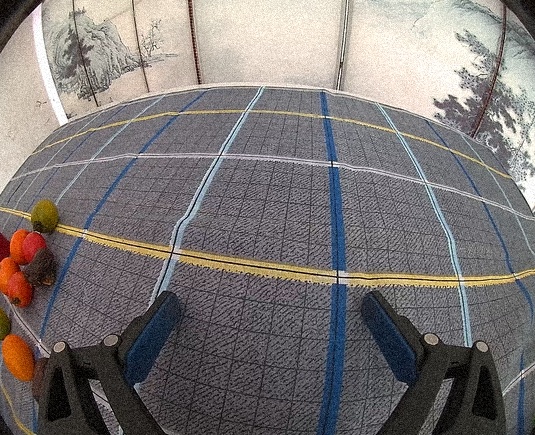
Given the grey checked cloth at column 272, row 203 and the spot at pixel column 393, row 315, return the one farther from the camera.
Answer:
The grey checked cloth at column 272, row 203.
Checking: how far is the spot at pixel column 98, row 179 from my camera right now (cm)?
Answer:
18.6 cm.
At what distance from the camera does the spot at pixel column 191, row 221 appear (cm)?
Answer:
14.5 cm.
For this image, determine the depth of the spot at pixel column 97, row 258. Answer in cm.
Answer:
12.4 cm.
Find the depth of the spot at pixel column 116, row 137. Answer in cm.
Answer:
25.2 cm.
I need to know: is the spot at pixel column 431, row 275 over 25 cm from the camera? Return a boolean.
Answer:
False
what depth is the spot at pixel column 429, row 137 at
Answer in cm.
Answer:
24.7 cm.
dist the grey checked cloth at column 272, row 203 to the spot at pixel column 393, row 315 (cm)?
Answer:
10.7 cm.
